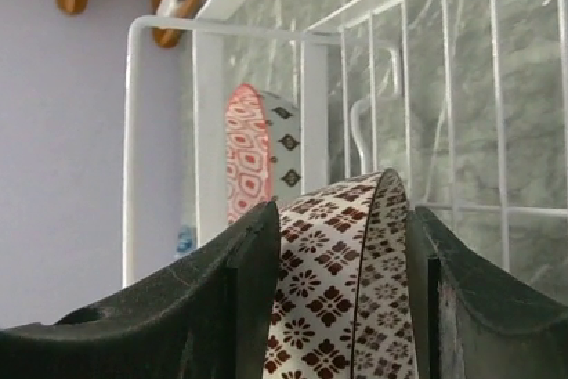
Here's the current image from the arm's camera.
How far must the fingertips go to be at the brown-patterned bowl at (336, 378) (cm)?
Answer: 4.4
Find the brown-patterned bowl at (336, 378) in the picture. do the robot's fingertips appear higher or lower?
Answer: higher
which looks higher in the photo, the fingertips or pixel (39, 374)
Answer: the fingertips
